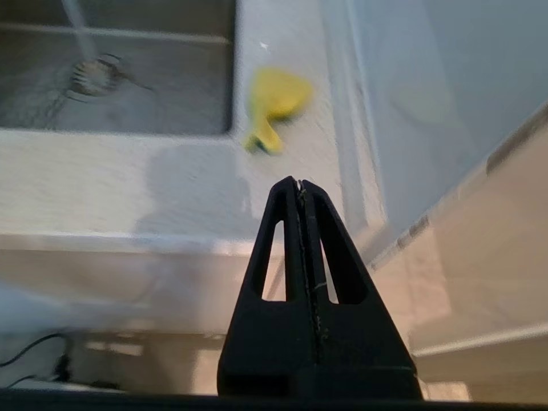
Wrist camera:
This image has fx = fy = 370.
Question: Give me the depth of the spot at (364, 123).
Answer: around 353 mm

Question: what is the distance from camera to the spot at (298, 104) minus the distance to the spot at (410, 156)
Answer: around 108 mm

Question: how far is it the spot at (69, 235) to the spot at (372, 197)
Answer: around 261 mm

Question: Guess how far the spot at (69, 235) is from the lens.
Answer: around 307 mm

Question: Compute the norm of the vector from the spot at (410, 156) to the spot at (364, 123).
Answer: around 92 mm

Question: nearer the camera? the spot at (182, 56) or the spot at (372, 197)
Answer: the spot at (372, 197)

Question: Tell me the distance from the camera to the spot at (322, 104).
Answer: around 398 mm

